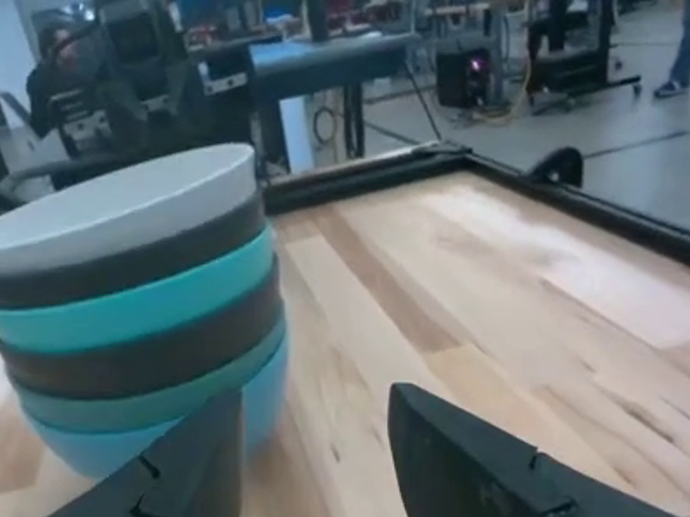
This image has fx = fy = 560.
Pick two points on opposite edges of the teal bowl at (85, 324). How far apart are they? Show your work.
Physical size ≈ 12.6 cm
Opposite edges: (1, 338), (270, 265)
Apparent size = √((270 - 1)² + (338 - 265)²) = 279 px
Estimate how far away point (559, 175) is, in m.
0.608
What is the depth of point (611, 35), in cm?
437.3
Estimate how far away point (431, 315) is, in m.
0.436
